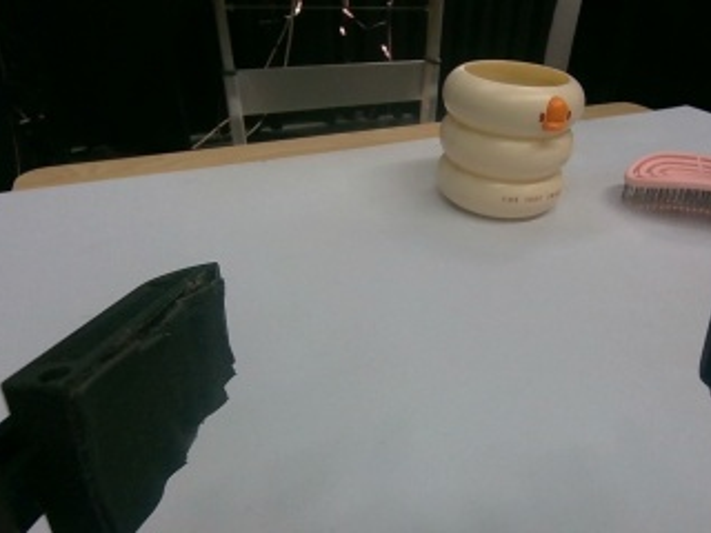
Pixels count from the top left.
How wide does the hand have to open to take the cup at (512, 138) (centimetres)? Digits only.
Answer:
9.6
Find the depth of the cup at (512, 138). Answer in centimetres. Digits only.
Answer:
33.3
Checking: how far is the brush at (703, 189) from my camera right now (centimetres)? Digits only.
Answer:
37.8
